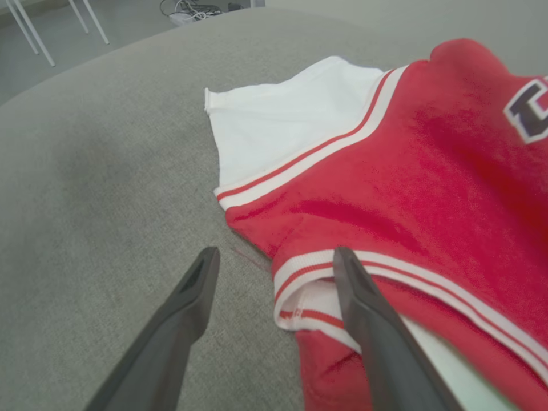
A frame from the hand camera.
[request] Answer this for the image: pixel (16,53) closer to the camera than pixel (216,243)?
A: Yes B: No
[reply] B: No
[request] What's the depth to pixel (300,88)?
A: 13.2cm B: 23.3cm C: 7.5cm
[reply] B: 23.3cm
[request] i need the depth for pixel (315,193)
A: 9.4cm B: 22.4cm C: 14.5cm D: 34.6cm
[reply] C: 14.5cm
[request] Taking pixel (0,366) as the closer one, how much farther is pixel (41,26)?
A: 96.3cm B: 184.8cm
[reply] B: 184.8cm
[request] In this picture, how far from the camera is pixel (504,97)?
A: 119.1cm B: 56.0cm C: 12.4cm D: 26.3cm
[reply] C: 12.4cm
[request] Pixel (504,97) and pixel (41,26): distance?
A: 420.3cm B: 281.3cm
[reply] B: 281.3cm
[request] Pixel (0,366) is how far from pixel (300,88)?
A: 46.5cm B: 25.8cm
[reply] B: 25.8cm
